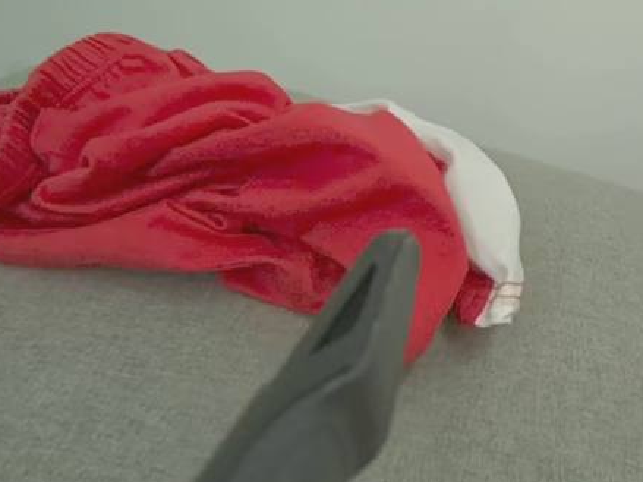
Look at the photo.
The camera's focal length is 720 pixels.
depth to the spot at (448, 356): 10.4 inches
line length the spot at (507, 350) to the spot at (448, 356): 0.9 inches
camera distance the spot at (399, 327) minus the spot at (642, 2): -17.5 inches
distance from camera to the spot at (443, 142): 10.8 inches
